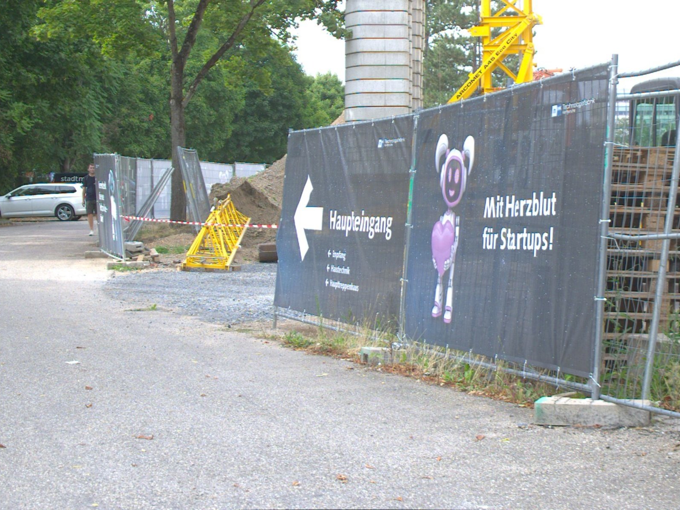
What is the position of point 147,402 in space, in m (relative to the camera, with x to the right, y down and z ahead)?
(-1.30, 0.98, 9.81)

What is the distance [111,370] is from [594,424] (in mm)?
4915

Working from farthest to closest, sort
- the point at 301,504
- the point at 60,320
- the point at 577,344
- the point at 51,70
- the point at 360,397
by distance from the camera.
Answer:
the point at 51,70 → the point at 60,320 → the point at 360,397 → the point at 577,344 → the point at 301,504

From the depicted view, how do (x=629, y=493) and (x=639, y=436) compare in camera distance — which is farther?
(x=639, y=436)

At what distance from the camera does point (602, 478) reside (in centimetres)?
707

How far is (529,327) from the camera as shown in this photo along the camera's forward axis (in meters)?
9.13

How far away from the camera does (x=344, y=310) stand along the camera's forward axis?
1256cm

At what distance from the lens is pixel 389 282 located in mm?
11999

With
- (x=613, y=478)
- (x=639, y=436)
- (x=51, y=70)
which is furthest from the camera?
(x=51, y=70)

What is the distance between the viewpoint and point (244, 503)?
6.68 meters

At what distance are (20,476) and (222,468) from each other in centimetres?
102

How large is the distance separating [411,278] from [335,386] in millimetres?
1310

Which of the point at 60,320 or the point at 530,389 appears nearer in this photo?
the point at 530,389

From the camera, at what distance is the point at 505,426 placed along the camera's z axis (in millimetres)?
8702

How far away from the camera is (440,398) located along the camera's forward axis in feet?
32.5

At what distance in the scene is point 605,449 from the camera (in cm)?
771

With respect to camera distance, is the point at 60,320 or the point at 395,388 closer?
the point at 395,388

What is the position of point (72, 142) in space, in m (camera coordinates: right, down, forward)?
(-11.68, -4.88, 63.58)

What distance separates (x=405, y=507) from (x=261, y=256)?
21636mm

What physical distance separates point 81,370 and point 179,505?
202 inches

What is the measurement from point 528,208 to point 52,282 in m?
13.8

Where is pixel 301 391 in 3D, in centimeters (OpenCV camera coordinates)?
(-27, 96, 1036)

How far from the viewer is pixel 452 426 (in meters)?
8.72
